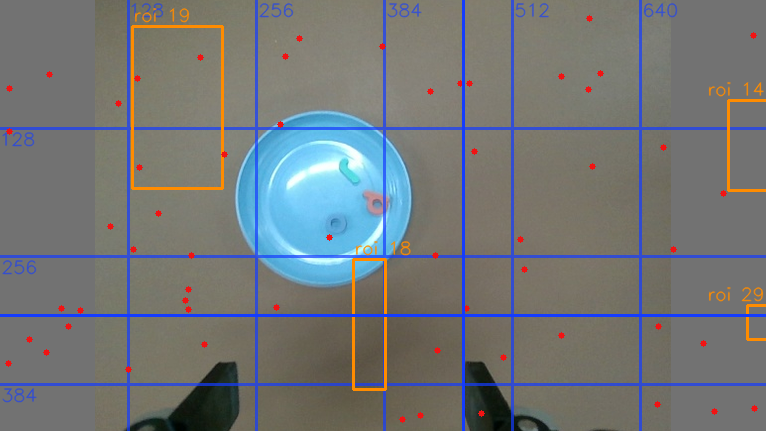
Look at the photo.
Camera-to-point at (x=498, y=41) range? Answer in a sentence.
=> I'd estimate 18.8 inches.
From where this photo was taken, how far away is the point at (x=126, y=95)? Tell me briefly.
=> Roughly 17.2 inches.
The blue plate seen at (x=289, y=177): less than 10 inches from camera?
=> no
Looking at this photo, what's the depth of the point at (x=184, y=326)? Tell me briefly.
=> 17.7 inches from the camera.
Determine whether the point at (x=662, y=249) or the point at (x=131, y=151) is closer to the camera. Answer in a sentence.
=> Pretty sure it's the point at (x=131, y=151).
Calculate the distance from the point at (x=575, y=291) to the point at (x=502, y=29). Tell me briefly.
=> Roughly 13.5 inches.
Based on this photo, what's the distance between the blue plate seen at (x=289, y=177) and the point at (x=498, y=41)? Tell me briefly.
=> About 12.0 inches.
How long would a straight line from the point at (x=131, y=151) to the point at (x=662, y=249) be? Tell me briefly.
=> Best guess: 26.5 inches.
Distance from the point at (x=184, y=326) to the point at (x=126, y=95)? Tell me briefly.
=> Roughly 10.9 inches in a straight line.
